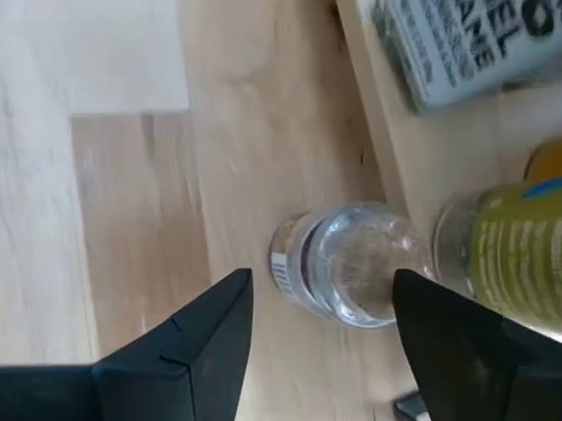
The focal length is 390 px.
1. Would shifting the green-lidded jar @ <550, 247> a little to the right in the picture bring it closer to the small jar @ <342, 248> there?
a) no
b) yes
a
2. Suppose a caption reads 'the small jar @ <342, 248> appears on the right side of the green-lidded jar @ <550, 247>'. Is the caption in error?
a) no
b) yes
b
